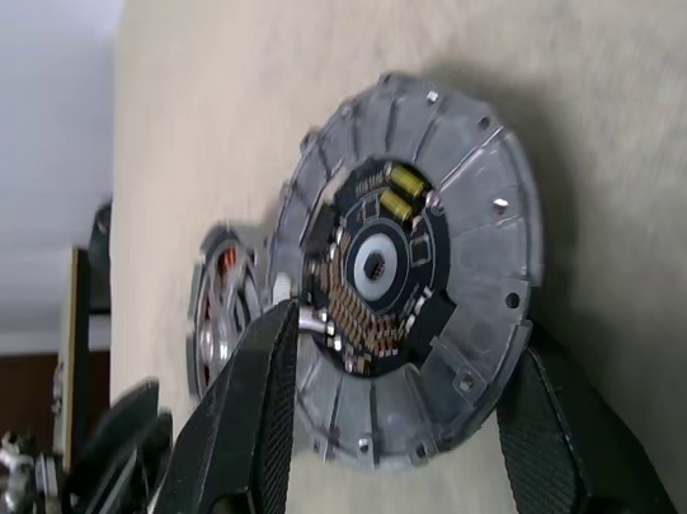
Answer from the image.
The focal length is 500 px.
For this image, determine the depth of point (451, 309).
About 94 mm
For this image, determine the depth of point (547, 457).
About 72 mm
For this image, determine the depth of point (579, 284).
About 98 mm
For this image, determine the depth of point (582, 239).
About 98 mm
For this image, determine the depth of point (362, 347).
About 115 mm
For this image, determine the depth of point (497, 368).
About 84 mm
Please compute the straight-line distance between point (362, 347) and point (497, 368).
About 38 mm
